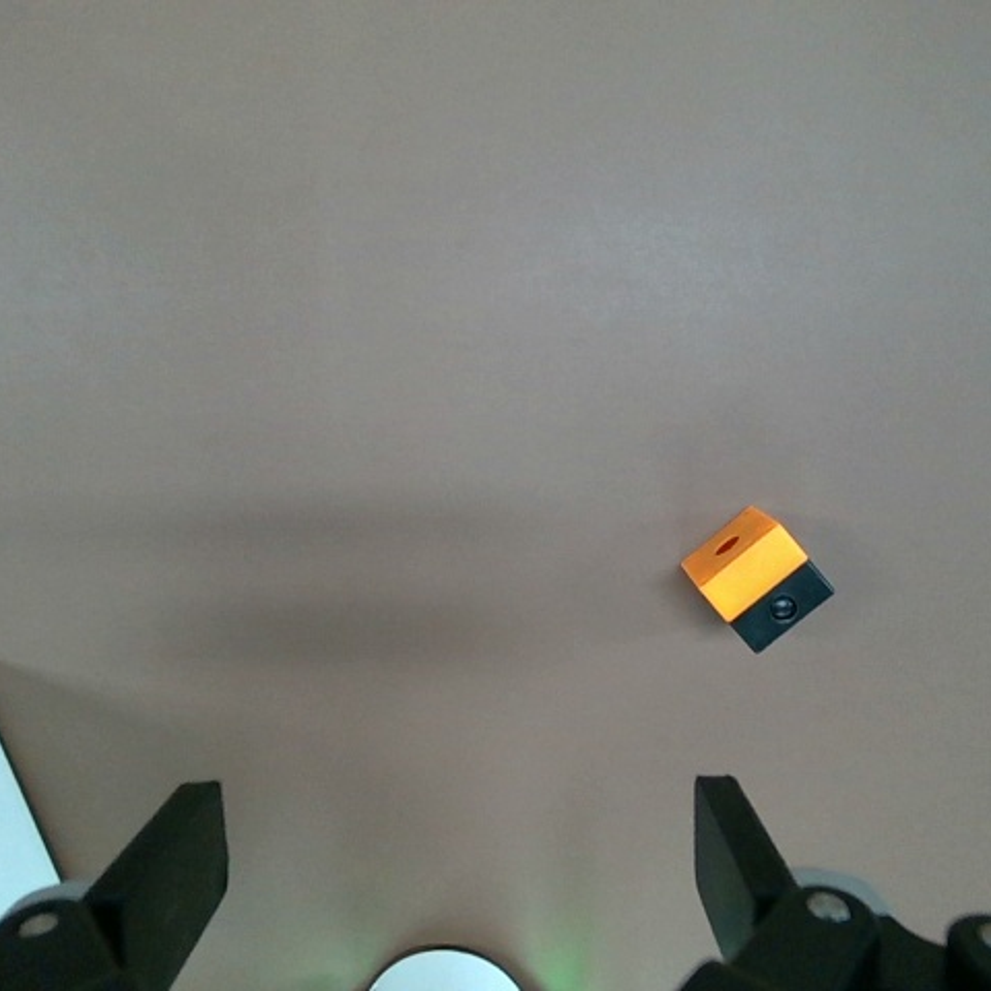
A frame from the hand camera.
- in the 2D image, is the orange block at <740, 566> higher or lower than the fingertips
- Higher
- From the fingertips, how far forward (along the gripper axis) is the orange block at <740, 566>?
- About 0.383 m
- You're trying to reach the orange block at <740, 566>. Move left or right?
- Right
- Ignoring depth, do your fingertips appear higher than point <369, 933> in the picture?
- Yes
